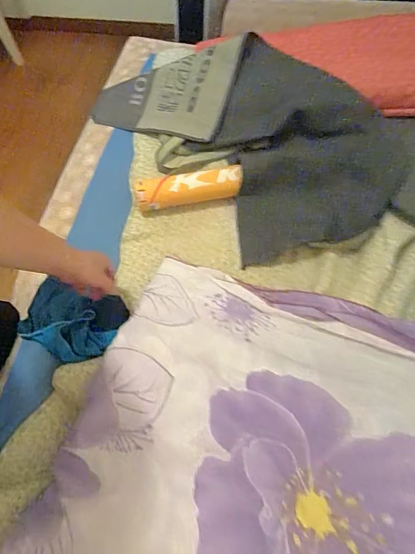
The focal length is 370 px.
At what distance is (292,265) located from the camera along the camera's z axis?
2.563ft

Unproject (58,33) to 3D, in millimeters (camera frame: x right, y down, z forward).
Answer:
(-792, -1300, 1668)

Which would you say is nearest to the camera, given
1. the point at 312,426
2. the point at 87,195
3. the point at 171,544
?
the point at 171,544

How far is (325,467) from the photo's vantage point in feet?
1.874

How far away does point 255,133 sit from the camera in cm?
87.0

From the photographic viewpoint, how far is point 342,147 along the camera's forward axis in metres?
0.838

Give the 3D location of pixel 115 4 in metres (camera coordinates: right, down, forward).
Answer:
(-0.437, -1.315, 1.516)

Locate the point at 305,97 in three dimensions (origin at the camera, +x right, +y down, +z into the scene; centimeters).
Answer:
(23.4, -43.8, 87.3)

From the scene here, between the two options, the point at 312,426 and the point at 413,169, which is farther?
the point at 413,169

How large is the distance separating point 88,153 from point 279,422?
0.690m

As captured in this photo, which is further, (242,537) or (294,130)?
(294,130)

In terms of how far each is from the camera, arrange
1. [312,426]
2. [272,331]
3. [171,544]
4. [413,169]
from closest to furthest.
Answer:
[171,544] < [312,426] < [272,331] < [413,169]

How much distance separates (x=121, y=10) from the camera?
1545mm

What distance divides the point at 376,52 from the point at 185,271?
28.72 inches

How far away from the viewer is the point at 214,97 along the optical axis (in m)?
0.886

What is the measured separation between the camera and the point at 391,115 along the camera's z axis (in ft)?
2.832

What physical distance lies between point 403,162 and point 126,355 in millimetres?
682

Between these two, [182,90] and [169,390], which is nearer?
[169,390]

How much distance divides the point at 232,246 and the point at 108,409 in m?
0.387

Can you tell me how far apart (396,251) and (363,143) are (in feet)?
0.821

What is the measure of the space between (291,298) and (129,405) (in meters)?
0.333

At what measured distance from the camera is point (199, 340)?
2.100 feet

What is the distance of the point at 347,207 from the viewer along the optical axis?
798 millimetres
